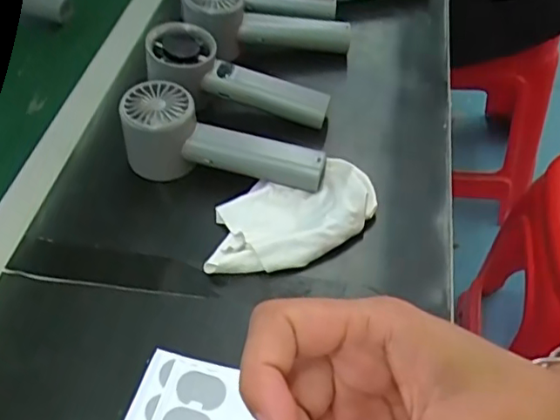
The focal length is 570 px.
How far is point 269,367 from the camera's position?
17.0 cm

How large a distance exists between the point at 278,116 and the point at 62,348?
10.01 inches

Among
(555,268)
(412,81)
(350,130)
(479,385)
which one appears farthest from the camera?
(555,268)

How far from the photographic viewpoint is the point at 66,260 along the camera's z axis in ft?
1.34

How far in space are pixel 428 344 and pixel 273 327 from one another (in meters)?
0.05

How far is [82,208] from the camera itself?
0.43m

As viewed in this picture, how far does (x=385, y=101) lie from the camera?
53.3cm

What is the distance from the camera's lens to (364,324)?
0.18m

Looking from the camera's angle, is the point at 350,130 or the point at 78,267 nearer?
the point at 78,267

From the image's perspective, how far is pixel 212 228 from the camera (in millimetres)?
431

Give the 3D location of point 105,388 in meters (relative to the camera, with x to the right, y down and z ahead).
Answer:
(-0.106, 0.109, 0.349)

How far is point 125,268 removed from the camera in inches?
15.80

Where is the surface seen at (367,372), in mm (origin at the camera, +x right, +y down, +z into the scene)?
(28, 53, 186)

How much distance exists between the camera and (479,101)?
1678 millimetres

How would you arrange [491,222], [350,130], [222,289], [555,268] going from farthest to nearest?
[491,222] → [555,268] → [350,130] → [222,289]

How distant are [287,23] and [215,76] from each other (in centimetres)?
13.4

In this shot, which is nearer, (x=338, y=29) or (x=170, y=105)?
(x=170, y=105)

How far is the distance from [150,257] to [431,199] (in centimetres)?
21.6

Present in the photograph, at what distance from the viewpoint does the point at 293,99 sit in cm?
49.5

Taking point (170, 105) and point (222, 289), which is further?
point (170, 105)

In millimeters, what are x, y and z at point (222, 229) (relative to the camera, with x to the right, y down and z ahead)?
(-43, 15, 427)

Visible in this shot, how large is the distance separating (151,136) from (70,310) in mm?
138

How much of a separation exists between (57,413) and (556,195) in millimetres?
725
